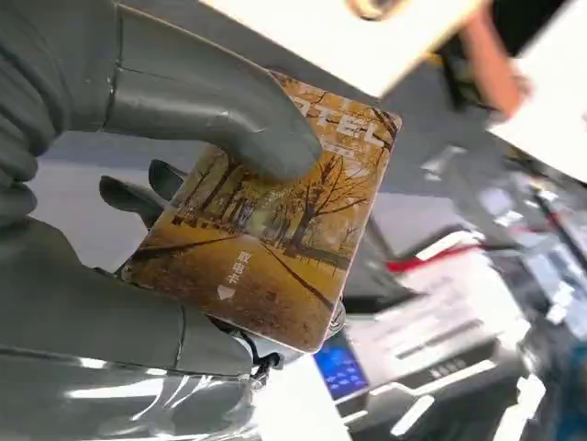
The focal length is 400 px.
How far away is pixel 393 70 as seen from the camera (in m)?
0.565

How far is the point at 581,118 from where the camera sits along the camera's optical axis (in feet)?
3.154

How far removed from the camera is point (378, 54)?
0.521 metres

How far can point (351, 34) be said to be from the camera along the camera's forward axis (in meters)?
0.465

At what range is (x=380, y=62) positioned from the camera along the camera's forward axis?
1.764 feet

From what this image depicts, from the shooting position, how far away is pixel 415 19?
49.3 cm

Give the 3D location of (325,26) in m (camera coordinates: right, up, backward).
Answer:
(0.035, 0.214, -0.436)

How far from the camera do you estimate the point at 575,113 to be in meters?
0.955

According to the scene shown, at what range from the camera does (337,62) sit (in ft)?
1.625

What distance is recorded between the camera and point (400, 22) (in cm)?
48.6
